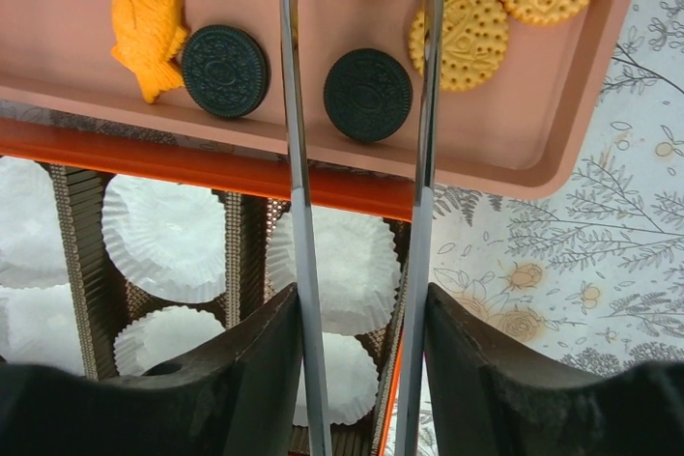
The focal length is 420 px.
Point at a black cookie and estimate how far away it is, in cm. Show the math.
Pixel: (368, 95)
Edges: (335, 62), (399, 127)
Size in the image = sqrt((399 - 335)^2 + (127 - 62)^2) = 91 px
Actual size ≈ 4.6 cm
Distance = focal length * actual size / size in the image = 420 * 4.6 / 91 = 21.2 cm
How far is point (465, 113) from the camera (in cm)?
22.3
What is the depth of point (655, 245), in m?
0.257
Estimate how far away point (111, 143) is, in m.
0.252
